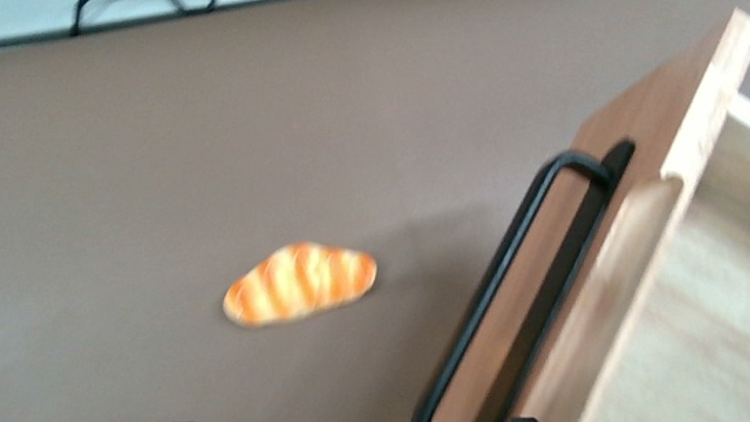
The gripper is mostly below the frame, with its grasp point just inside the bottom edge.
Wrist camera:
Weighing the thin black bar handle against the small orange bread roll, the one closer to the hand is the thin black bar handle.
